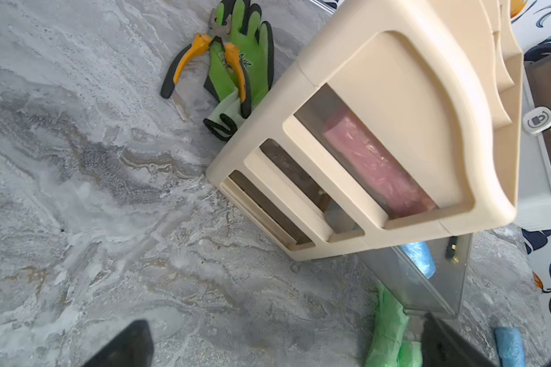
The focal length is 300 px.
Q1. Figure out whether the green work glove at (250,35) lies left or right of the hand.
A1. left

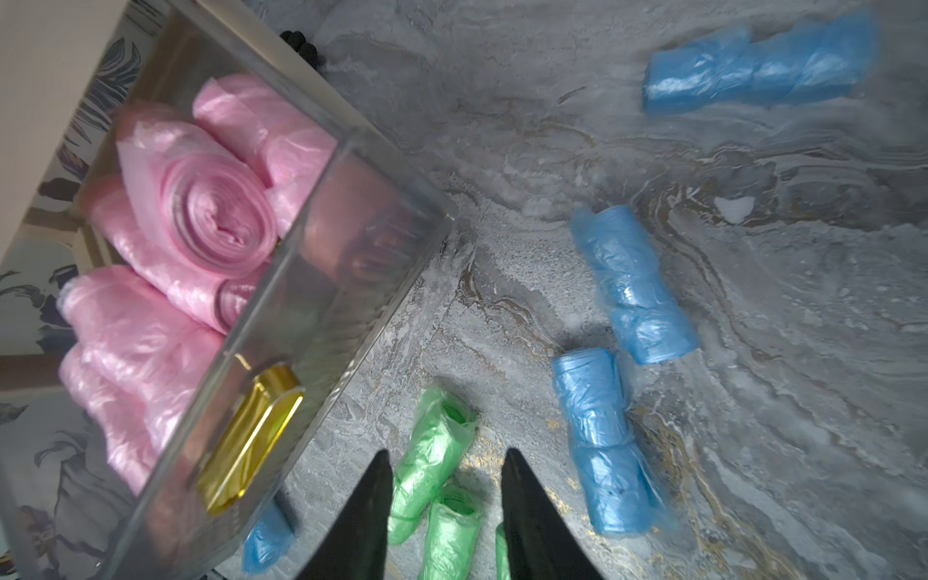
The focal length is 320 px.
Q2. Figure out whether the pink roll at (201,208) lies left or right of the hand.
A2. left

